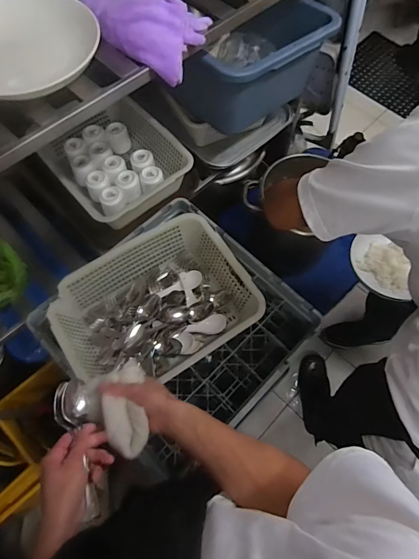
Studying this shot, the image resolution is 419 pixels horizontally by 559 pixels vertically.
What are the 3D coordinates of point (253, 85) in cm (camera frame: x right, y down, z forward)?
(11.5, -51.2, 97.5)

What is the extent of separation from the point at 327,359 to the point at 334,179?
112.3 centimetres

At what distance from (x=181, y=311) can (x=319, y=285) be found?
1.641 ft

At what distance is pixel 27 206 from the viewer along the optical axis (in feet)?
3.70

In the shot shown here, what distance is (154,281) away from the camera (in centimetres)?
87.5

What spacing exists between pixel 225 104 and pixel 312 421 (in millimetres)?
1175

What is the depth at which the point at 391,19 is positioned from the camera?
2.15 m

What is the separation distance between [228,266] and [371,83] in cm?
225.3

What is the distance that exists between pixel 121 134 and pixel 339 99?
0.76 metres

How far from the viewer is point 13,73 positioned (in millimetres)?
645

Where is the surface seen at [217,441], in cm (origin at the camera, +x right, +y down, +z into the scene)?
(1.1, 22.2, 50.7)

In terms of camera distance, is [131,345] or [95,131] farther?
[95,131]

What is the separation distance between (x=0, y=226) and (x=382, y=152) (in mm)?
1089

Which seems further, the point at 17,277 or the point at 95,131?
the point at 95,131

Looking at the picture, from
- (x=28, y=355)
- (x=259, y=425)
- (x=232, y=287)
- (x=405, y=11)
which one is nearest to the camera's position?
(x=232, y=287)

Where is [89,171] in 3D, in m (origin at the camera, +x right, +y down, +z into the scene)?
(-0.332, -0.299, 1.021)

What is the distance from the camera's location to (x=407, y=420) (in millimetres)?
484

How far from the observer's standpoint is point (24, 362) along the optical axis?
3.519ft

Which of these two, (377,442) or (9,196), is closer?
(377,442)

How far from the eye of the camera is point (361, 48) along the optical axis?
234.0cm

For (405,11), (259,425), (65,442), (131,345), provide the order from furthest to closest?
(405,11)
(259,425)
(131,345)
(65,442)

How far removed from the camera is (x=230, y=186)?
51.01 inches

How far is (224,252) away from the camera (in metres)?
0.82
